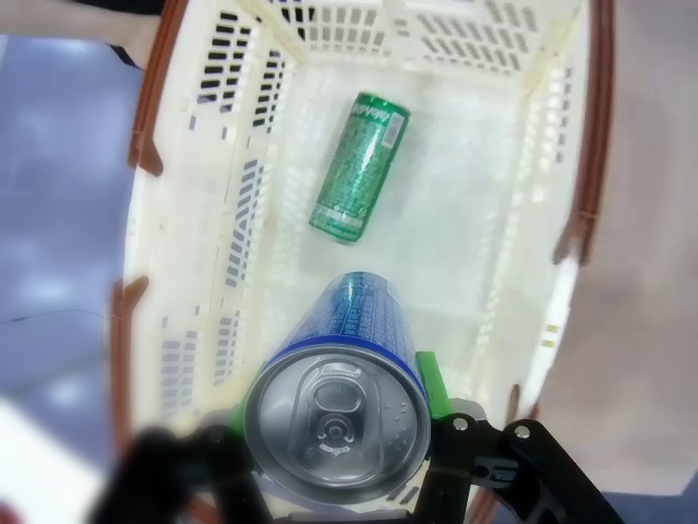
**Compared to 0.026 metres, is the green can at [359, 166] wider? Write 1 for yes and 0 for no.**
1

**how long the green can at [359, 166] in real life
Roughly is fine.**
0.13 metres or so.

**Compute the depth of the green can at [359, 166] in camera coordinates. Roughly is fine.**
Looks like 0.33 metres.

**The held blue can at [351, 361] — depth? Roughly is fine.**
Around 0.11 metres.

